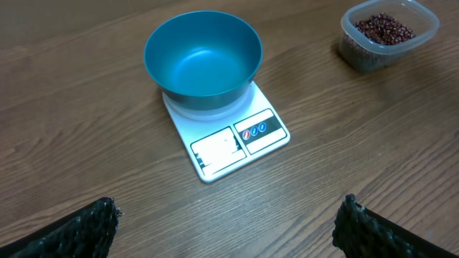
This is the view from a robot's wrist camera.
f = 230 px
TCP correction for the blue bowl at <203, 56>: left 0.047 m; up 0.008 m
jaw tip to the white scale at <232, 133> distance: 0.264 m
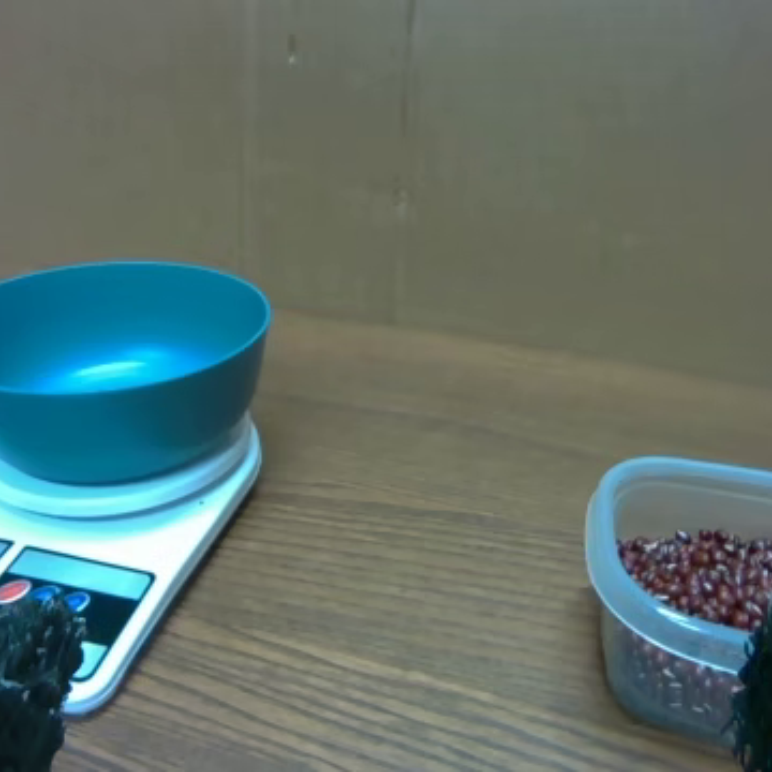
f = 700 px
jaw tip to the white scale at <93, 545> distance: 0.281 m
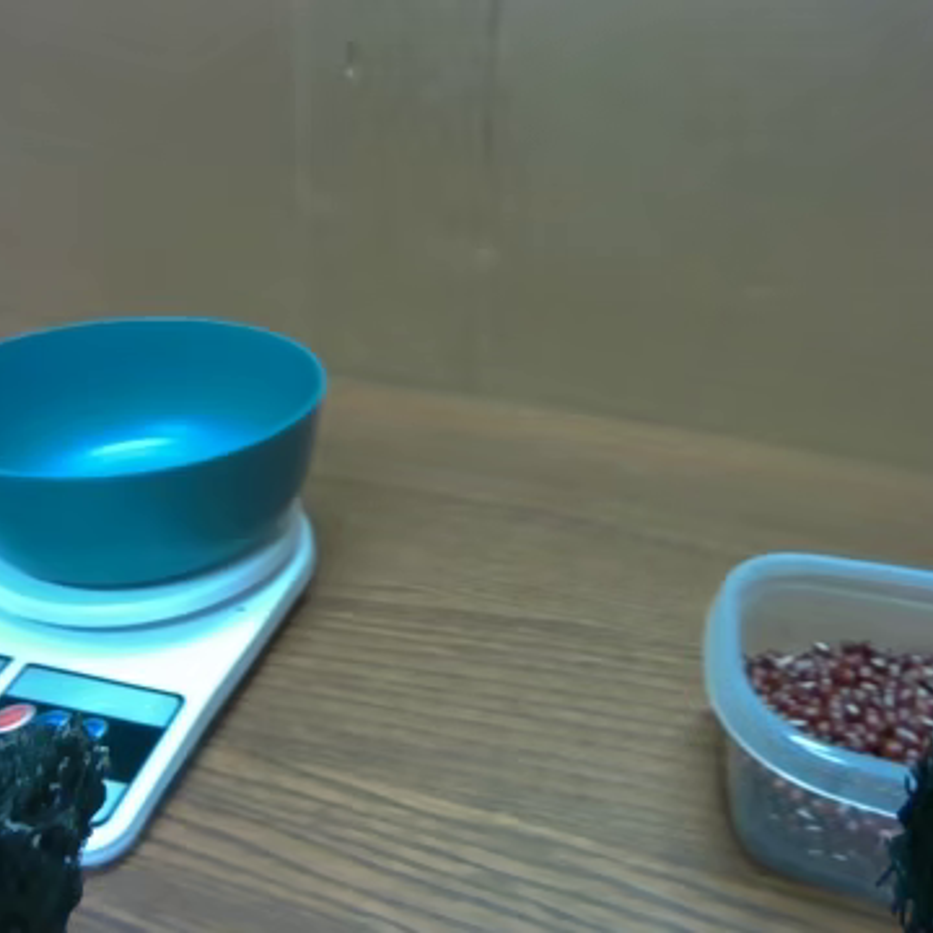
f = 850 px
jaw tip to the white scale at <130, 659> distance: 0.279 m
